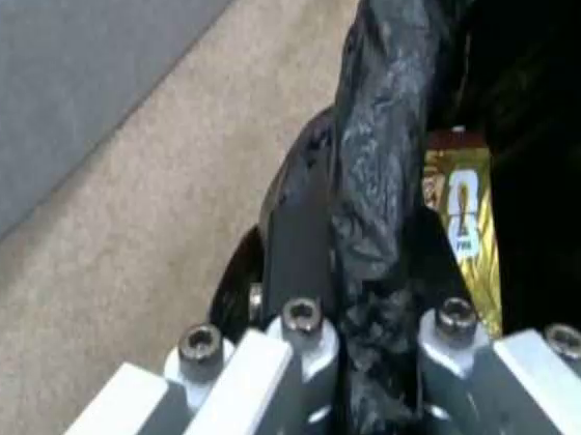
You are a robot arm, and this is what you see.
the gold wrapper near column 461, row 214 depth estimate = 223 mm
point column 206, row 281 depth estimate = 471 mm
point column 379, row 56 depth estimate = 114 mm
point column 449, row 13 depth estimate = 123 mm
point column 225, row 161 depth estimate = 539 mm
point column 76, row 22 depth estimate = 440 mm
